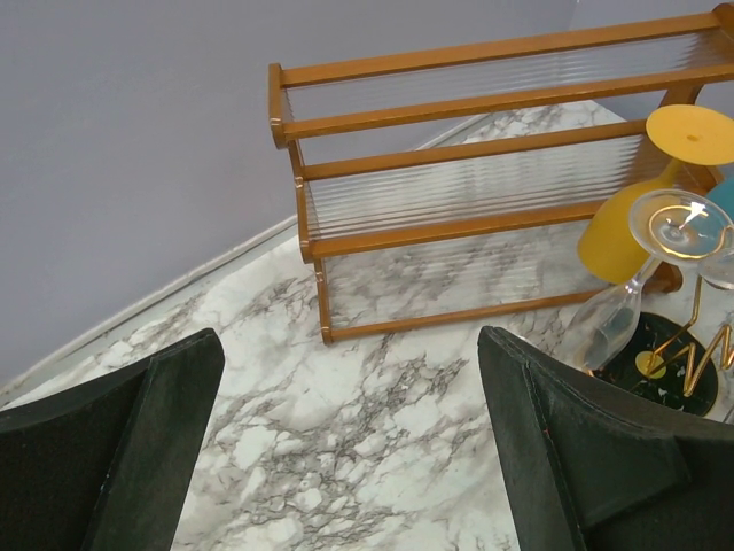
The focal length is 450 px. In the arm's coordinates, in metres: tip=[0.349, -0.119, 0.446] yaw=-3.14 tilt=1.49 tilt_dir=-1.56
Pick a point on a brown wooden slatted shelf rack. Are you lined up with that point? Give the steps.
Brown wooden slatted shelf rack: pixel (434, 211)
Spot straight below the gripper: (387, 520)
Offset right in the image ≈ 0.071 m
Offset up in the image ≈ 0.318 m
Image right, in the arm's axes = (cos(yaw), sin(yaw)) = (cos(-3.14), sin(-3.14)) = (-1.000, -0.002)
Image up, in the arm's axes = (-sin(yaw), cos(yaw)) = (0.002, -1.000)
Move = offset right · image right + offset up · image up = 0.071 · (-1.000, -0.002) + 0.318 · (0.002, -1.000) = (-0.070, -0.318) m
Goal = tip + move = (0.349, -0.119) + (-0.070, -0.318) = (0.279, -0.437) m
Length of the move = √((-0.070)² + (-0.318)²) = 0.326 m
Lined up (within 0.02 m)? 0.326 ≥ 0.02, so no
